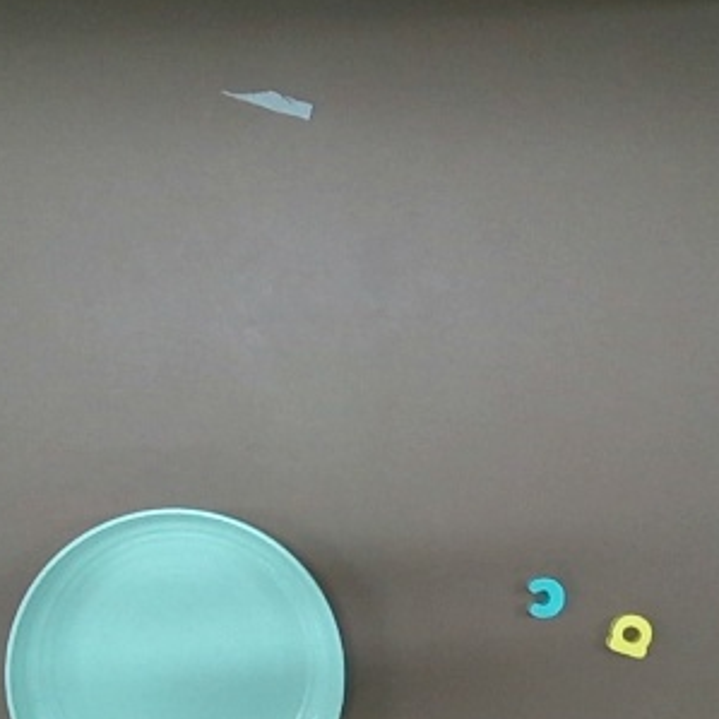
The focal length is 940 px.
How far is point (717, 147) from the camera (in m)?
0.564
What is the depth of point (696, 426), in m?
0.570
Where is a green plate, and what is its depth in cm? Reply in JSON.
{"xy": [174, 660], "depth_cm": 56.4}
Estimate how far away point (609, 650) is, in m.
0.573
